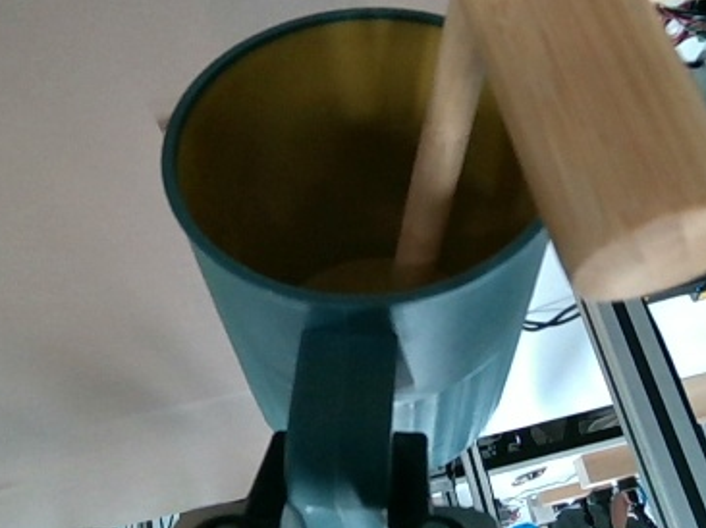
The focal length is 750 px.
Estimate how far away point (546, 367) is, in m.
1.31
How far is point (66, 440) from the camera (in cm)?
102.7
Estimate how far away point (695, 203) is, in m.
0.08
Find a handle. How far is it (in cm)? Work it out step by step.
Position in the image: (344, 434)
Edges: (285, 442), (388, 446)
Span in the image = √((388 - 285)² + (446 - 442)²) = 103 px
True span ≈ 1.7 cm
Distance = focal length · true span / span in the image = 750 · 1.7 / 103 = 12.4 cm
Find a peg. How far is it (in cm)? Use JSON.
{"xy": [436, 164], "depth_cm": 14.1}
